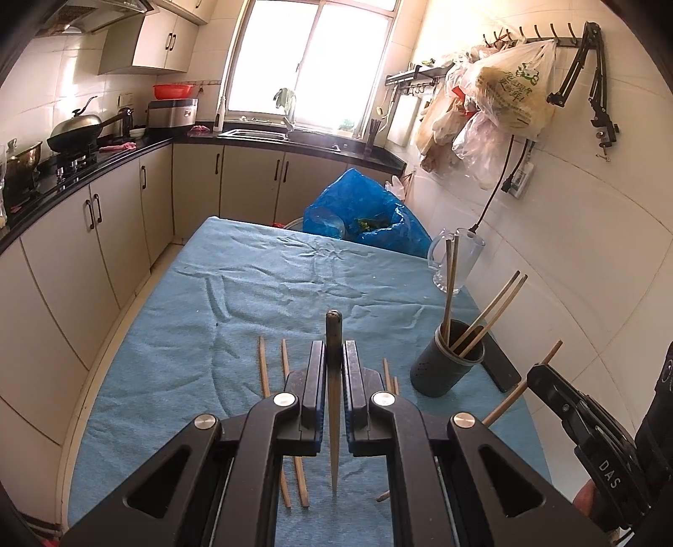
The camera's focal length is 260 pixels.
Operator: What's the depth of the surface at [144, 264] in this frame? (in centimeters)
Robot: It's roughly 123 centimeters from the lens.
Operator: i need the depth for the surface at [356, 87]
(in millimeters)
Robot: The depth is 1594 millimeters.
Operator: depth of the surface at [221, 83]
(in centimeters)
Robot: It's about 139 centimeters away.
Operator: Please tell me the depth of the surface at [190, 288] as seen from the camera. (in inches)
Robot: Its depth is about 16 inches.
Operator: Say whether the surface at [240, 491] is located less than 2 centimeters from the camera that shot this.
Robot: No
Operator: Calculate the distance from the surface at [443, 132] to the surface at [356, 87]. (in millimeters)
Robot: It's about 1211 millimeters.
